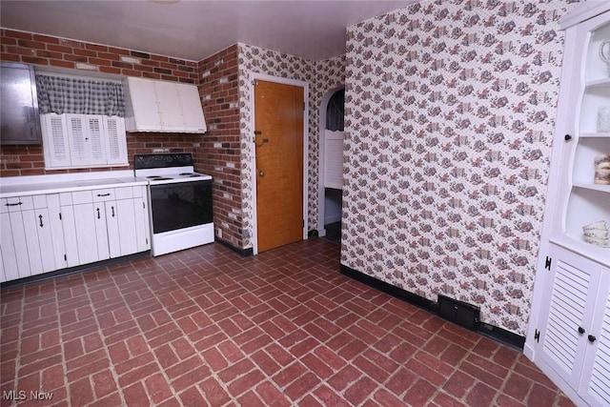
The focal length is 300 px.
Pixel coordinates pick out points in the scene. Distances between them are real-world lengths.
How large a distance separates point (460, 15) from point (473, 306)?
85.8 inches

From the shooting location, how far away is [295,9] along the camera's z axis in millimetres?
2512

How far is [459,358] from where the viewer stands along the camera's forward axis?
207 centimetres

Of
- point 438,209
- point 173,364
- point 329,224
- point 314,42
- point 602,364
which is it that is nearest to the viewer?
point 602,364

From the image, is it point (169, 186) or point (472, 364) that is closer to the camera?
point (472, 364)

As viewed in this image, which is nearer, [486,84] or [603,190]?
[603,190]

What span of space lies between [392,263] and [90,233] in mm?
3240

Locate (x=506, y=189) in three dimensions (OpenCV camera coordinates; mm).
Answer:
(1404, -100, 2100)

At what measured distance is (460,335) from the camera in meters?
2.31

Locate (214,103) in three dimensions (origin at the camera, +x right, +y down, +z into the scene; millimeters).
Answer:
(-1194, -1326, 3994)

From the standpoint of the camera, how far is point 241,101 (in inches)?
140

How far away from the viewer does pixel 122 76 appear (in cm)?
367

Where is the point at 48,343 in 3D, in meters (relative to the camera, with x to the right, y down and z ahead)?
(-1.87, 1.02, 2.19)

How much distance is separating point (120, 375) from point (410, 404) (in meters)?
1.77

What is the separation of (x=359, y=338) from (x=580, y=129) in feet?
6.38

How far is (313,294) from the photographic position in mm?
2932

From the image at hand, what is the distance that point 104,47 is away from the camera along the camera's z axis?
3504 mm

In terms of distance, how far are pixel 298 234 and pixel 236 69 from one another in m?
2.34

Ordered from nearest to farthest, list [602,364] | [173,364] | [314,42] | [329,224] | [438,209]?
[602,364] → [173,364] → [438,209] → [314,42] → [329,224]

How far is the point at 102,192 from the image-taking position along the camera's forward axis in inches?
131

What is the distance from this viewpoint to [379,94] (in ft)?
9.09

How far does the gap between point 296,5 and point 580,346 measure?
2986 mm

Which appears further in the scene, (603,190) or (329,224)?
(329,224)
